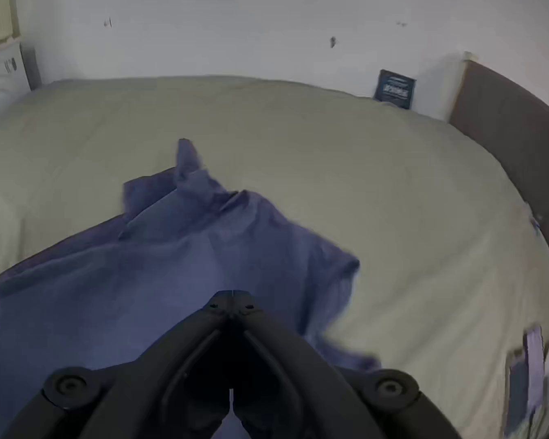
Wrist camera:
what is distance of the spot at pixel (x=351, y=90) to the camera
About 31.9in
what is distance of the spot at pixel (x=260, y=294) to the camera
About 8.5in
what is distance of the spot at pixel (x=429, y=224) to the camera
About 12.7in
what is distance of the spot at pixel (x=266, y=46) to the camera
About 27.6in
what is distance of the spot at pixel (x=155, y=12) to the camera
About 22.3in
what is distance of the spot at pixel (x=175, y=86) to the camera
About 24.4in
